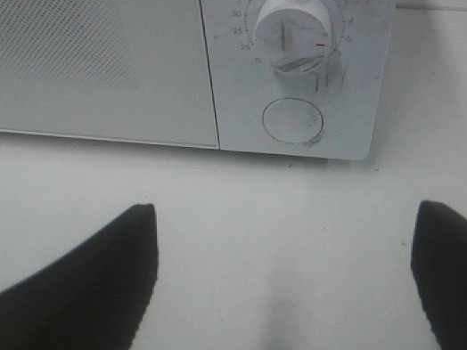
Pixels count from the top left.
> If this photo were turned upside down, which would then appear lower in it: the dial or the round button near (x=291, y=120)? Format: JSON
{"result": "the dial"}
> If a loop walks image rows from top to bottom, which of the dial or the round button near (x=291, y=120) does it hit last? Format: JSON
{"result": "the round button"}
